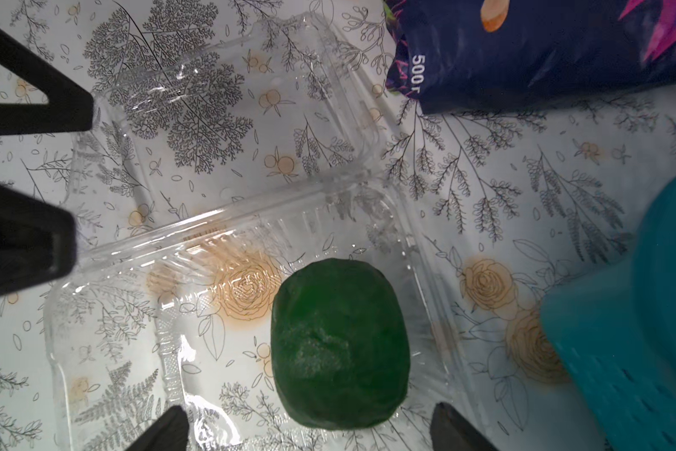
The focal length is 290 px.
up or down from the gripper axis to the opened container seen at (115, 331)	down
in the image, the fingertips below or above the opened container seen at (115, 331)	below
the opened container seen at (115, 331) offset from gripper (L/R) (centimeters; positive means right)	-12.3
